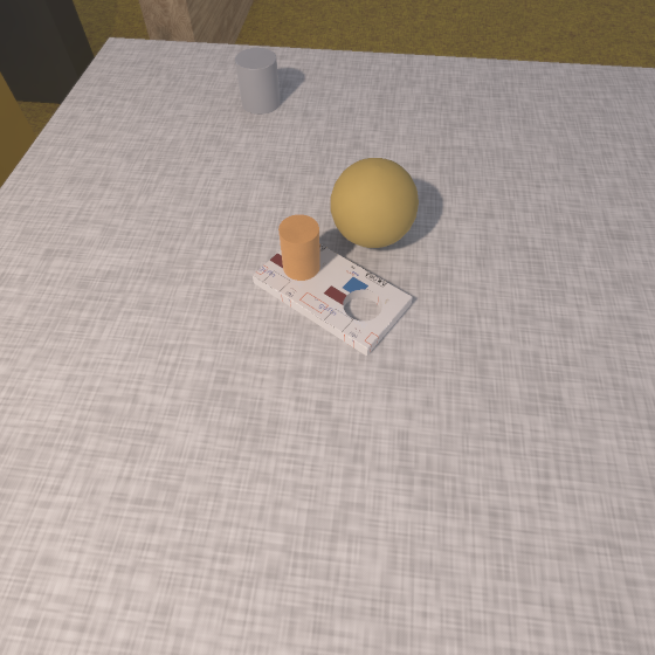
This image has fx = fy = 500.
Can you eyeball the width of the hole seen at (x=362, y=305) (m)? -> 0.030
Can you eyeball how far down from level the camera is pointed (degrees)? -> 56
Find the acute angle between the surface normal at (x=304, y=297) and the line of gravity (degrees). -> 0
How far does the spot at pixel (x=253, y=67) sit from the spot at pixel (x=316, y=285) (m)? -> 0.257
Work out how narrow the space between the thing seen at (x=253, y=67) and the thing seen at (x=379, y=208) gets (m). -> 0.171
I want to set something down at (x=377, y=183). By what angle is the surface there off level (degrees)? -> 23
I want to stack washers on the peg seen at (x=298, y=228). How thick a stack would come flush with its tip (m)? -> 0.042
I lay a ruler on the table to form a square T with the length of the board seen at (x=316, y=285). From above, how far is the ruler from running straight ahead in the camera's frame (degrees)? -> 38
